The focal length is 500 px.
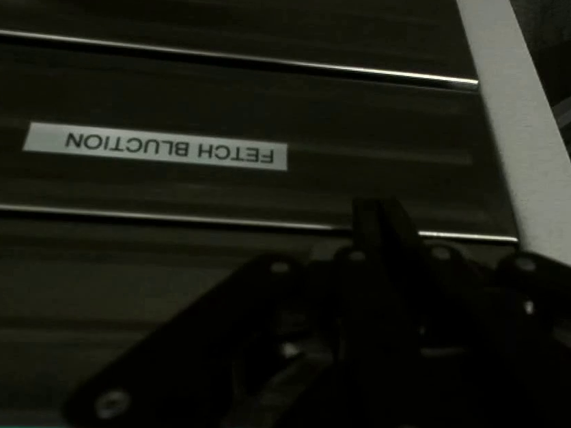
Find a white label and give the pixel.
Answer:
(155, 146)

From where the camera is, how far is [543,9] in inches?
51.93

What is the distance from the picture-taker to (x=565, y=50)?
1393mm

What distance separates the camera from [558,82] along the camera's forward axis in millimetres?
1459

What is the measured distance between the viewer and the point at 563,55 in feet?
4.602

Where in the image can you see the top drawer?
(76,278)

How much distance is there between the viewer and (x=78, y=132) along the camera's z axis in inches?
7.46
